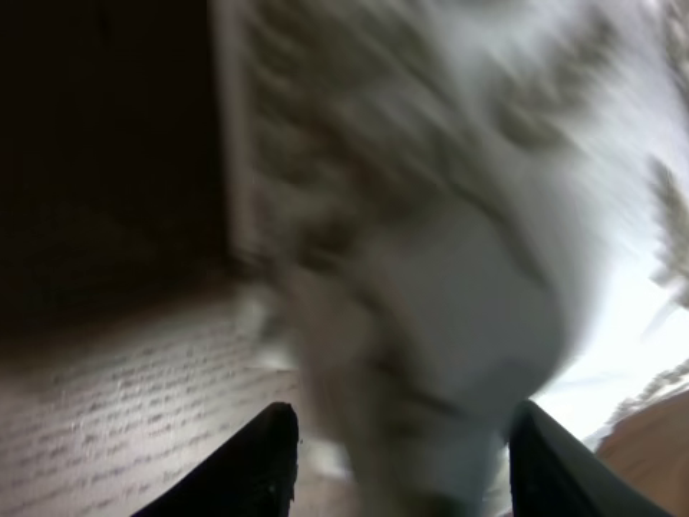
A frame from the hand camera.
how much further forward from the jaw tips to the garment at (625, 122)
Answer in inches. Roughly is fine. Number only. 5
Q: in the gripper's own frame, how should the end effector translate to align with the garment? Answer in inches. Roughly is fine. right 4 and up 2
